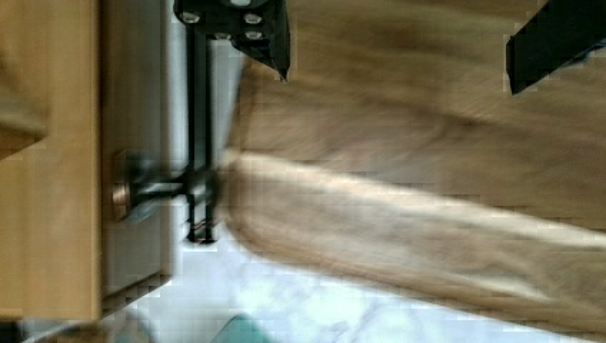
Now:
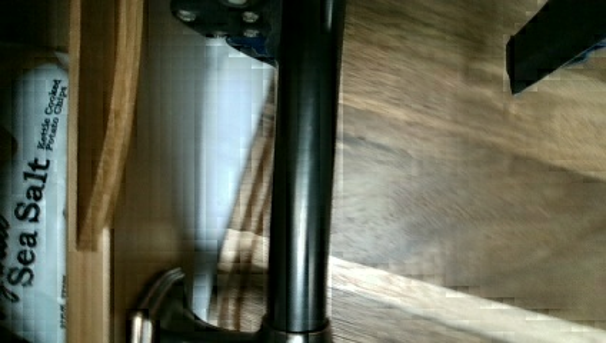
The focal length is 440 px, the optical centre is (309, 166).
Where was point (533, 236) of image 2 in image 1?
[399, 144]
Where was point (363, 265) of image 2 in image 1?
[301, 165]
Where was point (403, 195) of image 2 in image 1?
[321, 124]
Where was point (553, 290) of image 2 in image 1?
[414, 176]
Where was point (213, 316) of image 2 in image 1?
hidden
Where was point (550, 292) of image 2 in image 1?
[412, 177]
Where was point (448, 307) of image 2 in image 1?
[352, 188]
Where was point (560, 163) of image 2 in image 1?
[411, 101]
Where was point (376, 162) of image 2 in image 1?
[305, 106]
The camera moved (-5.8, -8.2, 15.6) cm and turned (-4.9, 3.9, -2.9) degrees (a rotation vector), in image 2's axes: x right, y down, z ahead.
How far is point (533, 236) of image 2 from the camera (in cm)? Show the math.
Same point in image 1: (399, 144)
Lens distortion: small
Corrected for the turn = (399, 144) rotated by (4.9, -3.9, 2.9) degrees = (371, 110)
Disparity in x = 371 - 533 = -162 px
Pixels from centre = 371 - 309 = 62 px
Depth = (focal length * move right - pixels from centre * move ahead) / disparity = (440 * (-5.8) - 62 * 15.6) / (-162) = (-2552 - 967.2) / (-162) = -3519.2 / (-162) = 21.7 cm
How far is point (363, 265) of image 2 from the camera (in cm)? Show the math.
Same point in image 1: (301, 165)
Lens distortion: small
Corrected for the turn = (301, 165) rotated by (4.9, -3.9, 2.9) degrees = (272, 126)
Disparity in y = 126 - 265 = -139 px
Pixels from centre = 126 - 166 = -40 px
Depth = (focal length * move down - pixels from centre * move ahead) / disparity = (440 * (-8.2) - (-40) * 15.6) / (-139) = (-3608 - (-624)) / (-139) = -2984 / (-139) = 21.5 cm
